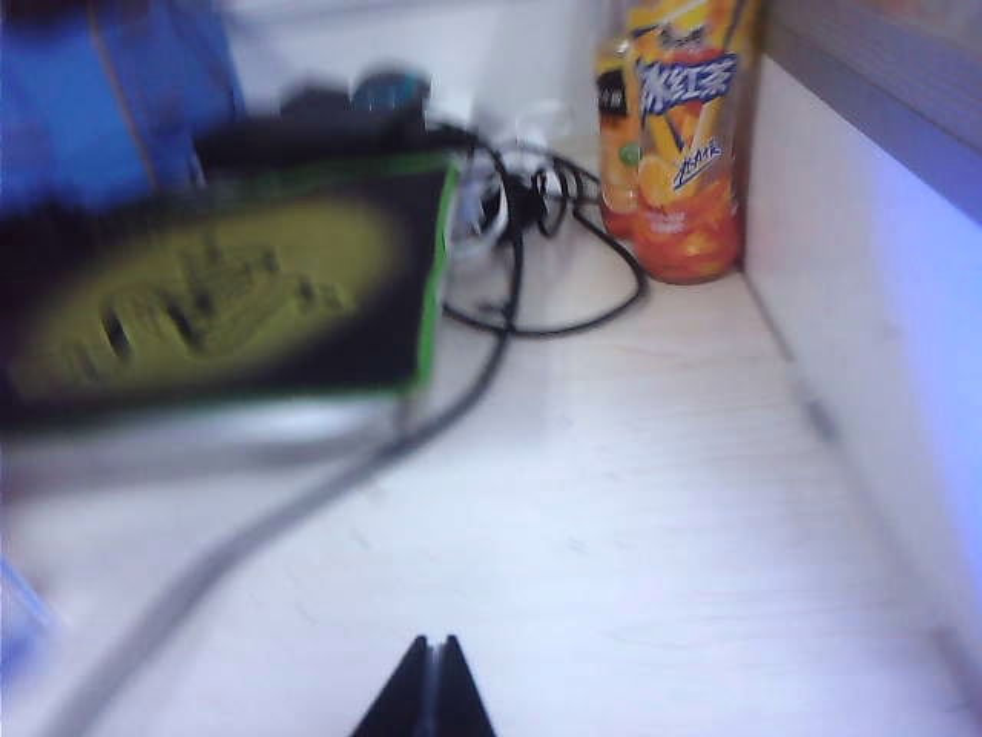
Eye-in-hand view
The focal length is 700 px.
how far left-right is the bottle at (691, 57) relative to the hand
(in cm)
Looks like 10.0 centimetres right.
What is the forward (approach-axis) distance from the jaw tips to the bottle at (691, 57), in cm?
Close to 33.0 centimetres.
